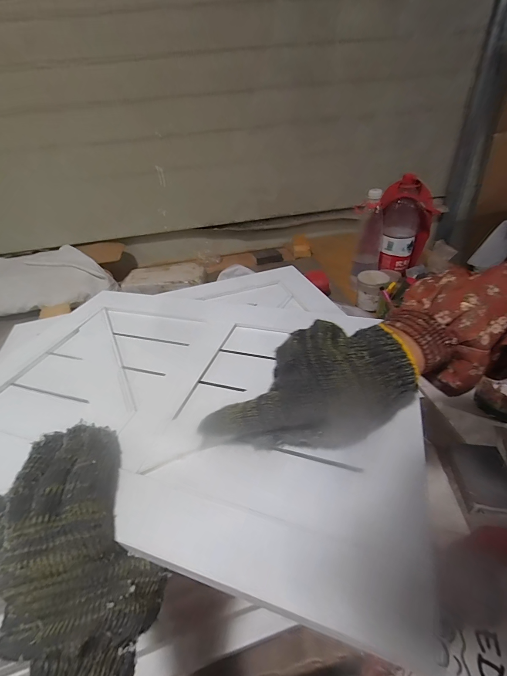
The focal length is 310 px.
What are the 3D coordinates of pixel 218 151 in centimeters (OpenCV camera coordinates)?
(-13.1, -69.7, 116.4)

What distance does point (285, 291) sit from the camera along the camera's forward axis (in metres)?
0.45

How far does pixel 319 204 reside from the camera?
143.9cm

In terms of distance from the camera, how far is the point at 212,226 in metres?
1.26

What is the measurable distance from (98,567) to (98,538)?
0.01 metres

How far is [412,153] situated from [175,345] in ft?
4.55

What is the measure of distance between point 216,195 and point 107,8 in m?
0.59

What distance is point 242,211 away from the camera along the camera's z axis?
1230 mm

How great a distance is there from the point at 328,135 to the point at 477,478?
4.098 ft

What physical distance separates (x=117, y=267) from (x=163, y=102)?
60.5cm

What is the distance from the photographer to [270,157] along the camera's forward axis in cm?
125.6

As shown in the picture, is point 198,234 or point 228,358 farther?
point 198,234

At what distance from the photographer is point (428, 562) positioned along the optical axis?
0.555ft

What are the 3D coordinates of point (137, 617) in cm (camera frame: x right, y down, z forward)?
(-6.6, 15.9, 17.7)

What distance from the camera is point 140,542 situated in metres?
0.18

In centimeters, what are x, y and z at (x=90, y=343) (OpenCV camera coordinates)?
(-18.9, 0.6, 36.1)

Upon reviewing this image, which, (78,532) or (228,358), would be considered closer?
(78,532)

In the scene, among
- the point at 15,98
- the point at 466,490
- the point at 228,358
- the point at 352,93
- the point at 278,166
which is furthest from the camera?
the point at 278,166

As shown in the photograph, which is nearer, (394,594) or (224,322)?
(394,594)

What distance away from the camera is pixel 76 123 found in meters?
1.01

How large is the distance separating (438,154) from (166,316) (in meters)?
1.44

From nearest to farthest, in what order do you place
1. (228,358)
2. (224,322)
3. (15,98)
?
(228,358)
(224,322)
(15,98)

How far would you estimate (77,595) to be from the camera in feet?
0.55
